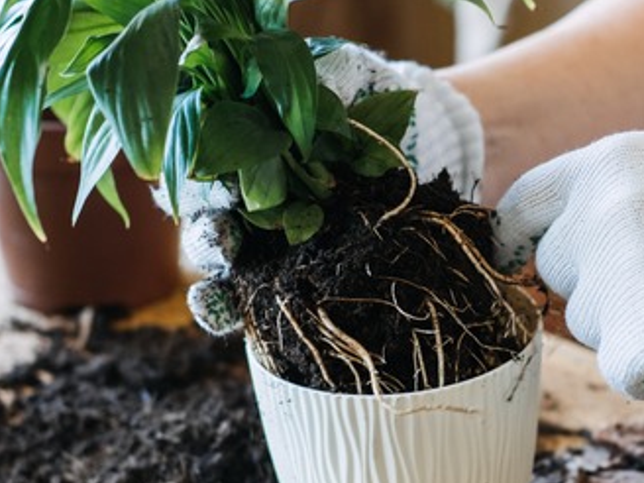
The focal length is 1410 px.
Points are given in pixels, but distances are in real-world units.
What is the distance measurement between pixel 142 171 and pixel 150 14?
92 millimetres

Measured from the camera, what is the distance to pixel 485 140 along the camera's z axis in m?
1.06

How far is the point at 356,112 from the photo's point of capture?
892 millimetres

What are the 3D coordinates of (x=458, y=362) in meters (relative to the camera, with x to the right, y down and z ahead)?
(0.08, 0.07, 0.85)

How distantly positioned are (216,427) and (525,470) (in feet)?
0.96

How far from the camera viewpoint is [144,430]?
1134mm

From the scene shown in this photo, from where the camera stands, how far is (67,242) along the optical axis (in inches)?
52.2

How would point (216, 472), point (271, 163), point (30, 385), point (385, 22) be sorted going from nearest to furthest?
1. point (271, 163)
2. point (216, 472)
3. point (30, 385)
4. point (385, 22)

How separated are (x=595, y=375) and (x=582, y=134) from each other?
24 cm

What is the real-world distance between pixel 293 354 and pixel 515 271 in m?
0.17

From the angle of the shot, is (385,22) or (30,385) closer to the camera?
(30,385)

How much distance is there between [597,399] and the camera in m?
1.18

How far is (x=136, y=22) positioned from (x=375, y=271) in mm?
211

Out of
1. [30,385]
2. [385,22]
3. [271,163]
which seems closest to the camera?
[271,163]

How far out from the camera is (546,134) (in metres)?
1.09

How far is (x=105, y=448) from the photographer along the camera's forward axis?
1.12 metres

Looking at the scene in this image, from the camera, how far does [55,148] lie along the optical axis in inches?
49.8

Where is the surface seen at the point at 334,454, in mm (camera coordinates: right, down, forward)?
(8, 130, 860)

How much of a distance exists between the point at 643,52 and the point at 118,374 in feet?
1.71

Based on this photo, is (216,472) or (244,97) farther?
(216,472)

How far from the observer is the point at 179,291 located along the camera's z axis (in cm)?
140

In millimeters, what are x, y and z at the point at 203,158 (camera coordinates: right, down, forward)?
(-65, -46, 787)

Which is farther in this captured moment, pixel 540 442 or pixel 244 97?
pixel 540 442
